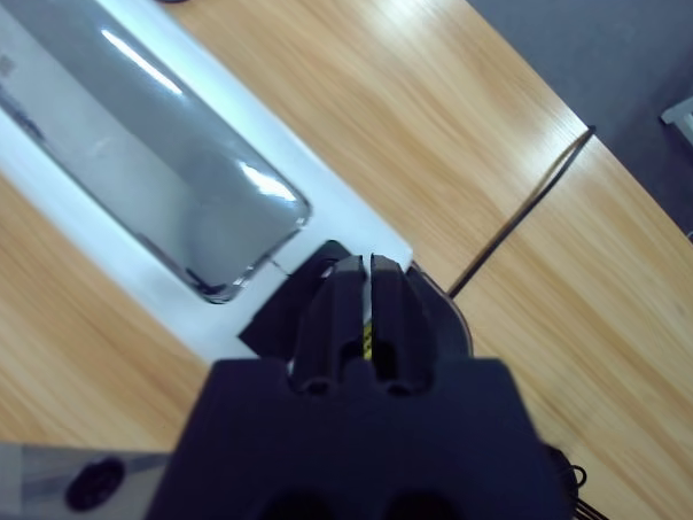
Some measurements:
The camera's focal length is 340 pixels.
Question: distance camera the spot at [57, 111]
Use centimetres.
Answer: 12.0 cm.

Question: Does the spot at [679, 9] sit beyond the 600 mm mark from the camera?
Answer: Yes.

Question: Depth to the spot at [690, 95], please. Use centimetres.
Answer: 134.0 cm.

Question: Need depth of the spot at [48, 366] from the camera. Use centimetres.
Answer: 30.1 cm.

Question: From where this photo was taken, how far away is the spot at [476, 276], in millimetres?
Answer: 357 mm.

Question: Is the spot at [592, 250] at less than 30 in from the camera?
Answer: Yes.

